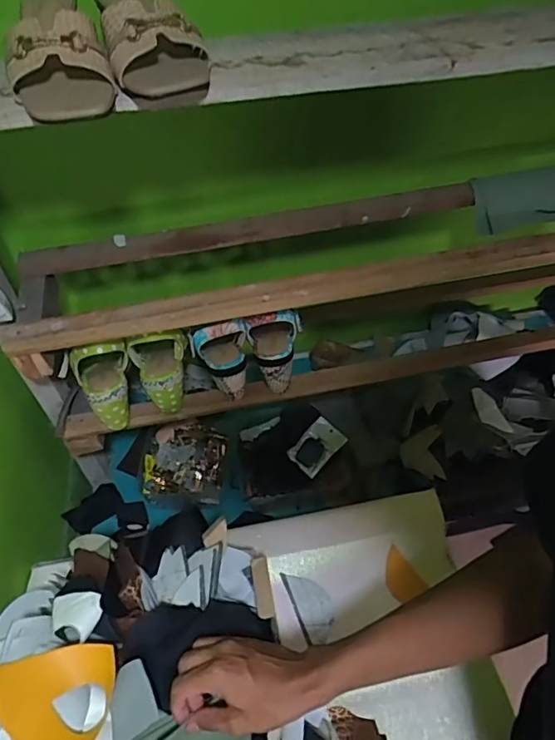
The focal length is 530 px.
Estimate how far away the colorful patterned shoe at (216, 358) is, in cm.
79.1
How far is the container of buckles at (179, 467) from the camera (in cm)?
100.6
